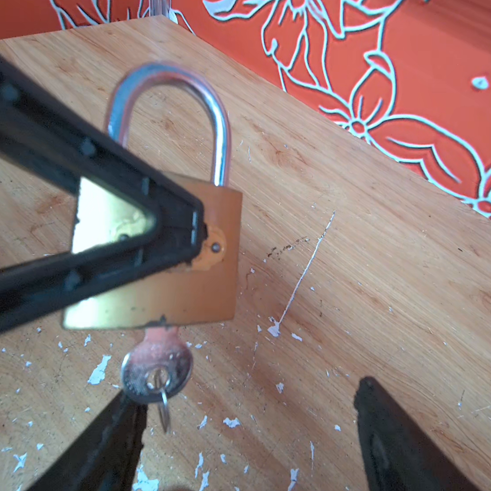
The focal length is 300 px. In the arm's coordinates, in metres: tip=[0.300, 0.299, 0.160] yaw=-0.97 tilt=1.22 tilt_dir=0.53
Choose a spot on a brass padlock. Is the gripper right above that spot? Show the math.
Brass padlock: pixel (187, 288)
Spot straight below the gripper: (206, 460)
Offset right in the image ≈ -0.022 m
Offset up in the image ≈ 0.017 m
Image right, in the arm's axes = (cos(yaw), sin(yaw)) = (cos(-0.97), sin(-0.97)) = (0.565, -0.825)
Image up, in the arm's axes = (-sin(yaw), cos(yaw)) = (0.825, 0.565)
Move = offset right × image right + offset up × image up = -0.022 × (0.565, -0.825) + 0.017 × (0.825, 0.565) = (0.002, 0.028) m
Target = tip + move = (0.300, 0.299) + (0.002, 0.028) = (0.302, 0.327) m
Distance to move = √(0.002² + 0.028²) = 0.028 m
Lined up (within 0.02 m)? 0.028 ≥ 0.02, so no
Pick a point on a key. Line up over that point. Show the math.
Key: pixel (156, 370)
Spot straight below the gripper: (206, 460)
Offset right in the image ≈ -0.028 m
Offset up in the image ≈ 0.001 m
Image right, in the arm's axes = (cos(yaw), sin(yaw)) = (cos(-0.97), sin(-0.97)) = (0.565, -0.825)
Image up, in the arm's axes = (-sin(yaw), cos(yaw)) = (0.825, 0.565)
Move = offset right × image right + offset up × image up = -0.028 × (0.565, -0.825) + 0.001 × (0.825, 0.565) = (-0.015, 0.024) m
Target = tip + move = (0.300, 0.299) + (-0.015, 0.024) = (0.285, 0.323) m
Distance to move = √((-0.015)² + 0.024²) = 0.028 m
Already lined up (within 0.02 m)? 0.028 ≥ 0.02, so no
